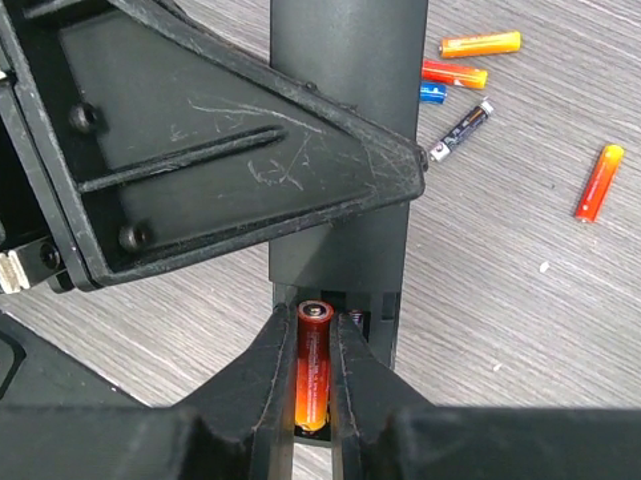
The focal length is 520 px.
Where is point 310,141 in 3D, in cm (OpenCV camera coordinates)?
(-0.2, -2.3, 12.5)

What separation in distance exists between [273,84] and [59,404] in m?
0.299

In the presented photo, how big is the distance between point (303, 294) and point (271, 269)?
1.1cm

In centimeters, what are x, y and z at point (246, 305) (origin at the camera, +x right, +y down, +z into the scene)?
(-4.4, 3.9, 30.9)

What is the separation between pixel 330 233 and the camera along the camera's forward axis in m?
0.138

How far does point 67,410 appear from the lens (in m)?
0.034

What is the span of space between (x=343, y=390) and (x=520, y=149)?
24.3 centimetres

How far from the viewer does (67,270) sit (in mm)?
126

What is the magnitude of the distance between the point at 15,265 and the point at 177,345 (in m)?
0.212

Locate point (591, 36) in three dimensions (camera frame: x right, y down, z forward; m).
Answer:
(0.150, -0.113, 0.291)

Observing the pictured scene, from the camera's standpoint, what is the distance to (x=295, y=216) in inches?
5.03

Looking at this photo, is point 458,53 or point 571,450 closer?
point 571,450

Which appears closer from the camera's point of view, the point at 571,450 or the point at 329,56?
the point at 571,450

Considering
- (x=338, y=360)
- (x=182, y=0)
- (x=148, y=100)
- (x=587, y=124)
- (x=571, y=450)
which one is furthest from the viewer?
(x=182, y=0)

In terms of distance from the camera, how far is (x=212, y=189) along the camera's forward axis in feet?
0.424

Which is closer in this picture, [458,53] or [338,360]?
[338,360]

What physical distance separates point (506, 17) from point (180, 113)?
0.241 m

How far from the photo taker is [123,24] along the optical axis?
0.396 feet

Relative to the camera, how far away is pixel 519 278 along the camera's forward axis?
0.288 m

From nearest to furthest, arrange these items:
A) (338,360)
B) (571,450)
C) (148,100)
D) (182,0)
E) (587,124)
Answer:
1. (571,450)
2. (338,360)
3. (148,100)
4. (587,124)
5. (182,0)

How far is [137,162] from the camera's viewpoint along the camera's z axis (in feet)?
0.420

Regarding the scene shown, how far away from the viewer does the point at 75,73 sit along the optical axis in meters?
0.124

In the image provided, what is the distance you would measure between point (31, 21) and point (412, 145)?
0.089 m
